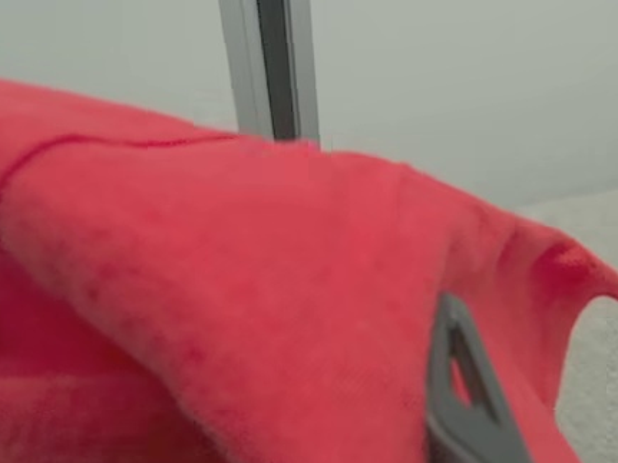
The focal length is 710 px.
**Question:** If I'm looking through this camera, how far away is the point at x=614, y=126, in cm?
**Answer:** 80.1 cm

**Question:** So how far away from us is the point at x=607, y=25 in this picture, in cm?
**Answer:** 73.7 cm

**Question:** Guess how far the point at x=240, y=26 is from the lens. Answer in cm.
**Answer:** 63.6 cm

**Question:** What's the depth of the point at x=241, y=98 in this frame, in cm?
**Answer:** 66.3 cm

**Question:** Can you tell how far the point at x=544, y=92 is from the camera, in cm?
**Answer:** 75.4 cm

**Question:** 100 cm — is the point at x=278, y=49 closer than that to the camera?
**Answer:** yes

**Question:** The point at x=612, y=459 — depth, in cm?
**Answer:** 23.3 cm

